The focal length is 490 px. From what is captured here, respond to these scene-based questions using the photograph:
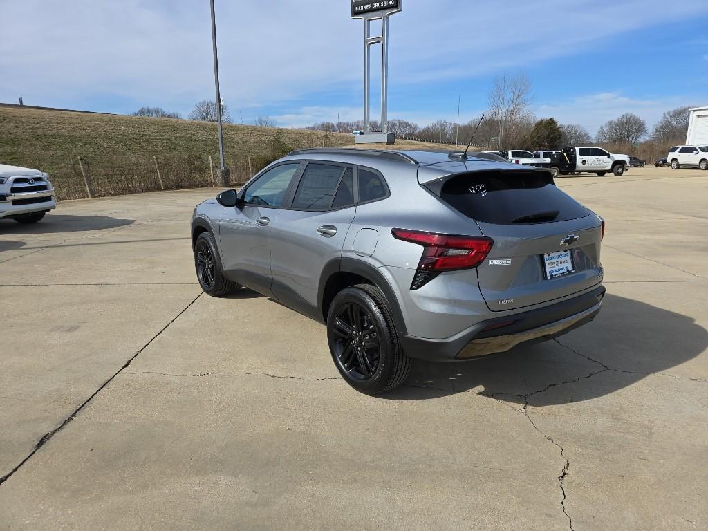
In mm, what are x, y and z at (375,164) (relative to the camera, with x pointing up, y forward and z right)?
(738, 3604, 159)

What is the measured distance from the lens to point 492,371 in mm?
3900

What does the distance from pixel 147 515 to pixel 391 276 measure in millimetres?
1797

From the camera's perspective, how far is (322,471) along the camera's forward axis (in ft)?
8.79

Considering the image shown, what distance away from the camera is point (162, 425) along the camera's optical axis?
122 inches

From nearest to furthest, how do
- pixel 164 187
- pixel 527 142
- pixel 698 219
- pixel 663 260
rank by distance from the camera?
pixel 663 260, pixel 698 219, pixel 164 187, pixel 527 142

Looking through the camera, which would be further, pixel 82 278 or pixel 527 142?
pixel 527 142

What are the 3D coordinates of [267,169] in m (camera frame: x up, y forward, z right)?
(0.93, 4.75, -0.83)

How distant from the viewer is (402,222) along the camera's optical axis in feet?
10.1

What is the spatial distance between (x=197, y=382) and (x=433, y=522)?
2077mm

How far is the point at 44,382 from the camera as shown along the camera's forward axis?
364 centimetres

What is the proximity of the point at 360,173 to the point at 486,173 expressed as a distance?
932 millimetres

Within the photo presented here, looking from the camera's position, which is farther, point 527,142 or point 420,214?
point 527,142

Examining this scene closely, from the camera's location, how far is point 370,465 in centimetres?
273

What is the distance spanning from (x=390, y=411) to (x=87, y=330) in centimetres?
312

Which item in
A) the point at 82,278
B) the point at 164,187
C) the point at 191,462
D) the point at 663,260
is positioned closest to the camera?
the point at 191,462

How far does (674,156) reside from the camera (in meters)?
40.3

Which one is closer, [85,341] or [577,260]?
[577,260]

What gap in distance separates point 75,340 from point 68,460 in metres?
1.97

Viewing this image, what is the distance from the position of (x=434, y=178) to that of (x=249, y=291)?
3481 millimetres

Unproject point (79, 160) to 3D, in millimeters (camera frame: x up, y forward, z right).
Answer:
(3714, 17531, -9720)

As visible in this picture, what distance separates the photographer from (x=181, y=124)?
69750 mm

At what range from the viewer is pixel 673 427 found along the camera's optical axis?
122 inches
